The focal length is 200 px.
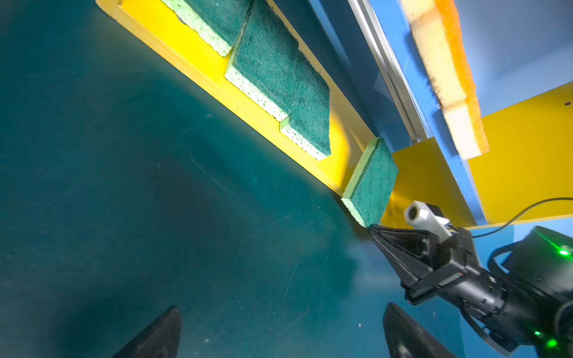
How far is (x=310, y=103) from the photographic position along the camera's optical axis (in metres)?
0.241

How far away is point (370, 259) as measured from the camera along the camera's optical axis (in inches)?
12.72

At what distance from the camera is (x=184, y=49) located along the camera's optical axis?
165 millimetres

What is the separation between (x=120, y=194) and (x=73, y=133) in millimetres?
39

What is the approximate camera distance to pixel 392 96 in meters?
0.428

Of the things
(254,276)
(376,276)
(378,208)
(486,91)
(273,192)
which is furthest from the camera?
(486,91)

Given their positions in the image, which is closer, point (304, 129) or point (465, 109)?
point (465, 109)

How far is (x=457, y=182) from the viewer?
237mm

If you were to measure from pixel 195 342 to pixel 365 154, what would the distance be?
27.9cm

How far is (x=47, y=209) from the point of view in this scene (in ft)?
0.332

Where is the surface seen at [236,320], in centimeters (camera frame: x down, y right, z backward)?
(8.7, -3.5, -15.4)

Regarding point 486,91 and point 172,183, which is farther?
point 486,91

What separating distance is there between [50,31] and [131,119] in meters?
0.057

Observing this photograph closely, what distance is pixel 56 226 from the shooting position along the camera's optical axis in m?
0.102

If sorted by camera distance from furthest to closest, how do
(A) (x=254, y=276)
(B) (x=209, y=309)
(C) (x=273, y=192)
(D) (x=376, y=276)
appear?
(D) (x=376, y=276), (C) (x=273, y=192), (A) (x=254, y=276), (B) (x=209, y=309)

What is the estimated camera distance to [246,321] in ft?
0.522

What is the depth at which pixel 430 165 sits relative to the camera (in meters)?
0.406

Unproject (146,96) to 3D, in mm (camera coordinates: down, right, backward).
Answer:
(-70, -99, -146)

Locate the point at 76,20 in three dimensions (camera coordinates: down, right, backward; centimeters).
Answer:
(-10.7, -13.1, -12.9)

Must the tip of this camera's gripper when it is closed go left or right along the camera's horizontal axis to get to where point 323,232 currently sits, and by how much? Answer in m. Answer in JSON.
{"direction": "right", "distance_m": 0.052}

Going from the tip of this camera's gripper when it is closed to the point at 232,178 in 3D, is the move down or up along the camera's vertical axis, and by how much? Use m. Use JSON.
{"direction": "up", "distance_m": 0.068}

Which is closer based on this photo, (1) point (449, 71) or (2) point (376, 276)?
(1) point (449, 71)

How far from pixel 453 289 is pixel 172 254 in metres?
0.280

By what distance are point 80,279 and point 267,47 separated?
0.749 ft

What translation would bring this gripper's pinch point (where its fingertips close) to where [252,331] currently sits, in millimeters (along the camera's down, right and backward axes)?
(48, -23, -66)

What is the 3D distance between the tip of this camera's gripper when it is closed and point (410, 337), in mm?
52

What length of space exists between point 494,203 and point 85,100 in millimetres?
501
